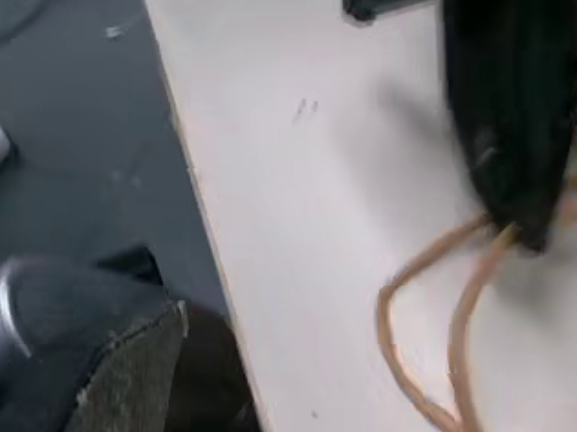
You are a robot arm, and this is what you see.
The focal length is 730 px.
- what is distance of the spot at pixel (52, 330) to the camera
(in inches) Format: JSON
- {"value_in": 13.6}
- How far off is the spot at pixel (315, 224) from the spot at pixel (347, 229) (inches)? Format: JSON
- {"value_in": 0.4}
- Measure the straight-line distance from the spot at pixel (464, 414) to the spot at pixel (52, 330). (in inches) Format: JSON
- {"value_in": 8.9}
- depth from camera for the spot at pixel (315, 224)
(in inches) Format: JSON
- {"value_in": 9.0}
